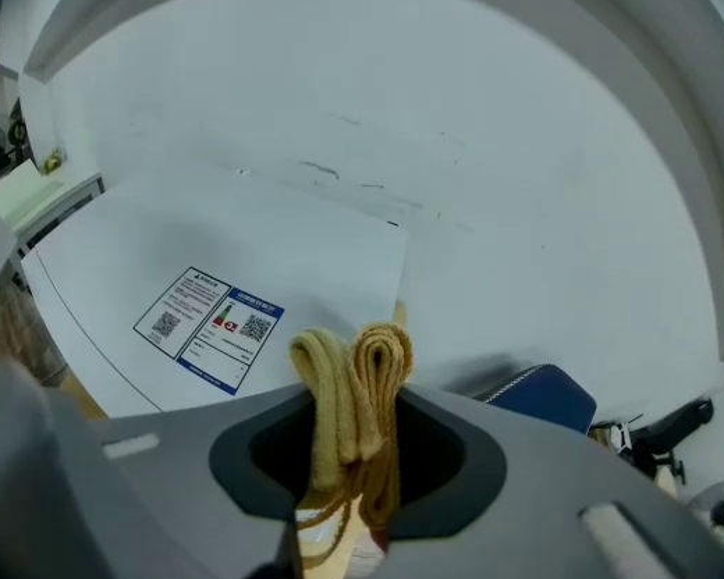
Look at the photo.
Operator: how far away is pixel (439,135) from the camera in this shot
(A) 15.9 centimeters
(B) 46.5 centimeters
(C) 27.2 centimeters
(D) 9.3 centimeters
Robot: C
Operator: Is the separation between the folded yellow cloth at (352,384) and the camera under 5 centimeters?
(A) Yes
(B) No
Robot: B
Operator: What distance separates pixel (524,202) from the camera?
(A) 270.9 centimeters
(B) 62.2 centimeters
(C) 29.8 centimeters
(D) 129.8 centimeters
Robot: C
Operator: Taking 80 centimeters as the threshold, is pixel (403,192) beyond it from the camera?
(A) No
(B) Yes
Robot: A
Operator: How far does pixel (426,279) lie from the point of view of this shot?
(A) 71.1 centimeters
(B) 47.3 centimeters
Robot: B
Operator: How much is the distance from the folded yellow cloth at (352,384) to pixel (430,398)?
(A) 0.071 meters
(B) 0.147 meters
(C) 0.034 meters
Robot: C
